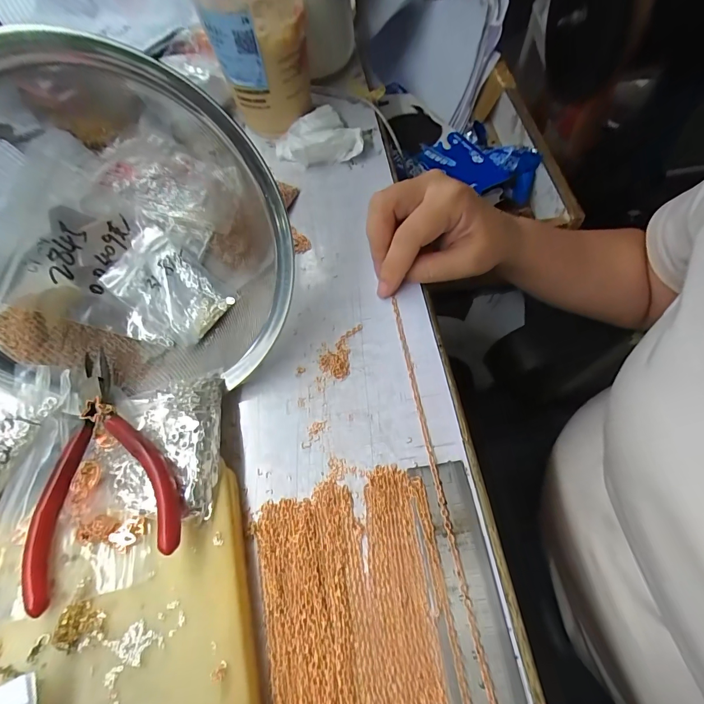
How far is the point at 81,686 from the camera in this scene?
0.153 meters

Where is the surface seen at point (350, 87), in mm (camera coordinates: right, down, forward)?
(-2, -255, 363)

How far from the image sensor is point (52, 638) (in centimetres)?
16.0

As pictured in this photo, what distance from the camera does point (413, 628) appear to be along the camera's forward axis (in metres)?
0.166

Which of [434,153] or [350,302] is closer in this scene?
[350,302]

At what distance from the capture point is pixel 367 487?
0.634ft

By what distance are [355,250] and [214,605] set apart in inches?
8.44

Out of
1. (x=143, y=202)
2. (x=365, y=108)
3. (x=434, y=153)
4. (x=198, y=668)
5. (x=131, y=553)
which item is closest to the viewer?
(x=198, y=668)

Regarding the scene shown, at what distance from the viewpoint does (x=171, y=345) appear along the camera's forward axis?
24.2cm

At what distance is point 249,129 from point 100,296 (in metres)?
0.205

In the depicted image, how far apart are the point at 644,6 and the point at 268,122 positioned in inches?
17.12

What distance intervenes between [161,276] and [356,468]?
0.545 ft

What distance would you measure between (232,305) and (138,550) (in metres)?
0.140

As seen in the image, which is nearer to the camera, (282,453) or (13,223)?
(282,453)

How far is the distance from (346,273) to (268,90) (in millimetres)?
174

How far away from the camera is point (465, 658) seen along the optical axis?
6.25 inches

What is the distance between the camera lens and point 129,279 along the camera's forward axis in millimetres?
236

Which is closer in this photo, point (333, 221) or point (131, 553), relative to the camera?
point (131, 553)

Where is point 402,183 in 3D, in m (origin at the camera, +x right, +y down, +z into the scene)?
(0.031, -0.103, 0.230)

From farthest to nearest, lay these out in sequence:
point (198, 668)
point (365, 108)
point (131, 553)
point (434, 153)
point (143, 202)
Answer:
point (434, 153), point (365, 108), point (143, 202), point (131, 553), point (198, 668)

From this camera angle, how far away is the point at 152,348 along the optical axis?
24.0 centimetres

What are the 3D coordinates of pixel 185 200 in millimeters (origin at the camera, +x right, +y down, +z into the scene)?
(-118, -107, 266)

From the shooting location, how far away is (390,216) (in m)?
0.224
